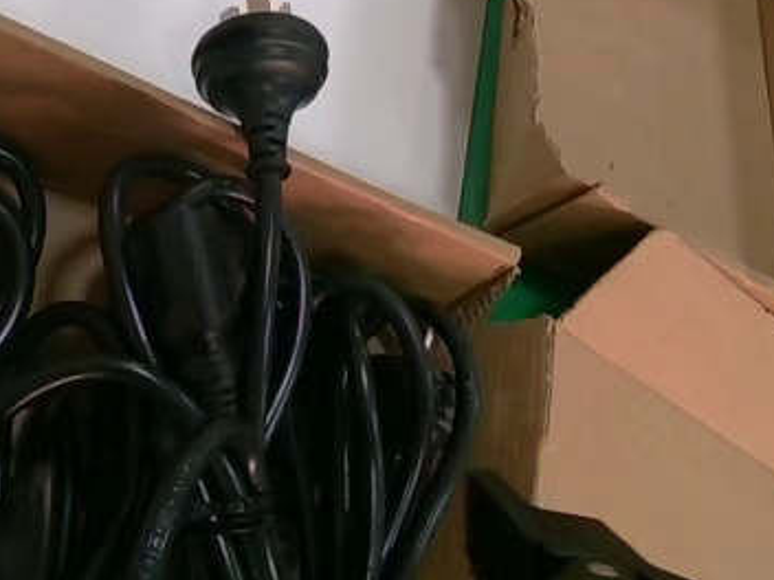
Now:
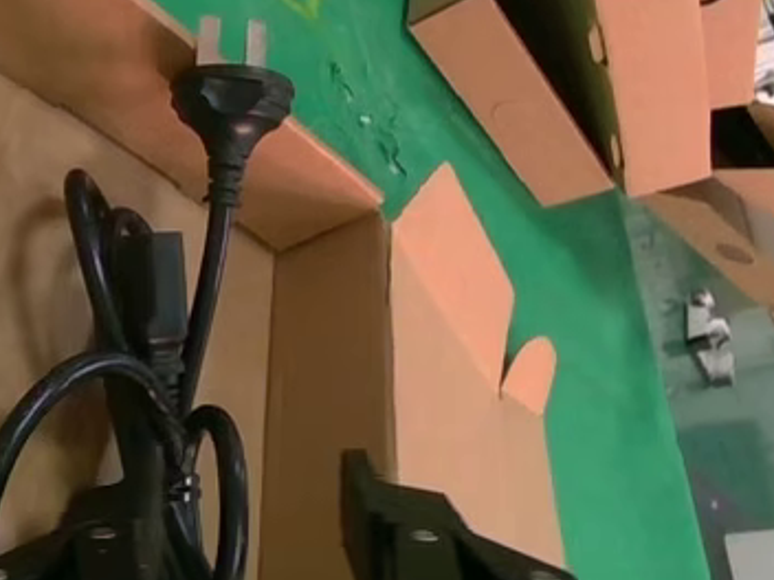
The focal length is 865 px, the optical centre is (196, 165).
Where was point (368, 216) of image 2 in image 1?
out of view
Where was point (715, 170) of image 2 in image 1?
out of view
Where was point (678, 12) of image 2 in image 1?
out of view
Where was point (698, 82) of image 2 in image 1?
out of view
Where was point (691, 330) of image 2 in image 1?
out of view
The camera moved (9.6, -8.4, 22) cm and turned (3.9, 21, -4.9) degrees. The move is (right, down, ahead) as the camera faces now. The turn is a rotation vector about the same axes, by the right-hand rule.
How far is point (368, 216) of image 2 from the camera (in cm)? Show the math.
Same point in image 1: out of view, so can't triangulate
Depth: about 33.1 cm
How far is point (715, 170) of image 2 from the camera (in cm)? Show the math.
Same point in image 1: out of view, so can't triangulate
Depth: about 55.7 cm
